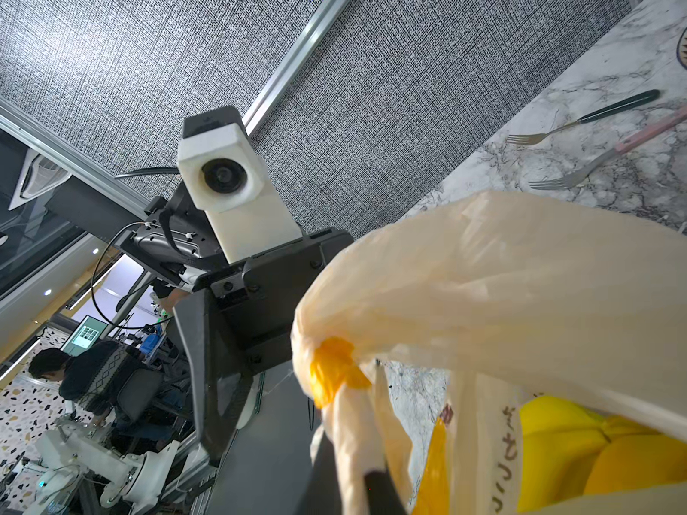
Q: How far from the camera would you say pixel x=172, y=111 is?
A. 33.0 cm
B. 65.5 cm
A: B
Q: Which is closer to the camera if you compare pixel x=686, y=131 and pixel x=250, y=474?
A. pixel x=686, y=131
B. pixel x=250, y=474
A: A
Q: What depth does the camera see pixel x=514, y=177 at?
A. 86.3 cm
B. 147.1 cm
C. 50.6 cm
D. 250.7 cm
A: C
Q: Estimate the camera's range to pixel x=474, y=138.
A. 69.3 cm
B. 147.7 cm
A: A
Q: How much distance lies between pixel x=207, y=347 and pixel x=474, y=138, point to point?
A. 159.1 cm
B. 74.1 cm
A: B
